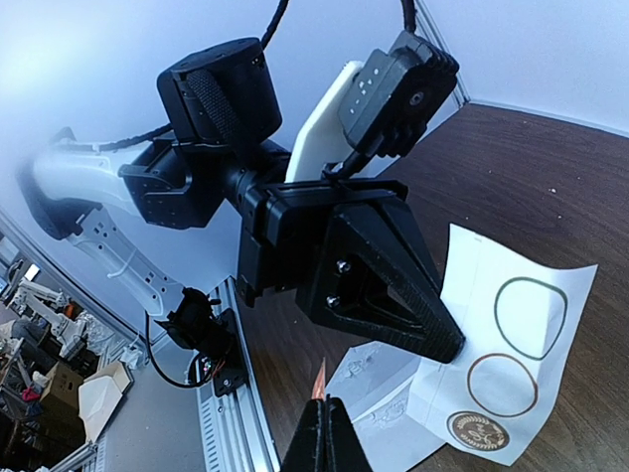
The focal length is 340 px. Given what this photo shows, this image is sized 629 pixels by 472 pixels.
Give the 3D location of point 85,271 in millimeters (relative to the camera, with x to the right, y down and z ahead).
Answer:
(-514, 81, 636)

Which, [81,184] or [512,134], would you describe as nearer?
[81,184]

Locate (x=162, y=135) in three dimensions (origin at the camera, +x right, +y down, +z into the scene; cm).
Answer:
(-13.4, -8.8, 26.8)

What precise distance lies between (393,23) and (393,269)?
2.416 ft

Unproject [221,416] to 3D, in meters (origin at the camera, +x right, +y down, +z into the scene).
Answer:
(-0.149, 0.287, 0.469)

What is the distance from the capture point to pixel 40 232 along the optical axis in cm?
56.3

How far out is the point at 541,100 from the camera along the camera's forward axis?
52.8 centimetres

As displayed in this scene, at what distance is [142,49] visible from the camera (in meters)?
0.508

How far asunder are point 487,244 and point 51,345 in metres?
3.765

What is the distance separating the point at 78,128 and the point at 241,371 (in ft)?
1.781

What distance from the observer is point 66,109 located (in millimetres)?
494

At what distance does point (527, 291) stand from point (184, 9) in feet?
2.234

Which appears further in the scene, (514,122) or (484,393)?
(514,122)

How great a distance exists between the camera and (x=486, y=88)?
65.9 centimetres

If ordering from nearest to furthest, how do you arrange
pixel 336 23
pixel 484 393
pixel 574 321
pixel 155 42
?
1. pixel 574 321
2. pixel 484 393
3. pixel 155 42
4. pixel 336 23

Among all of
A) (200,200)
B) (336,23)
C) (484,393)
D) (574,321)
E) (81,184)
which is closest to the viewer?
(574,321)

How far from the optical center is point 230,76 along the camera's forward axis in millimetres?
166

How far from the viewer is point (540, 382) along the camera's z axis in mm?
98

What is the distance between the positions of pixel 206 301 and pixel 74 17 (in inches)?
23.46

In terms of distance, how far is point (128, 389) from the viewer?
677mm

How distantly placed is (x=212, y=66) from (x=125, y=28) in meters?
0.526

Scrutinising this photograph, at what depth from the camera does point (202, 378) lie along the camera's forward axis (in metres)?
0.564

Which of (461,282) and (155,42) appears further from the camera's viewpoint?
(155,42)
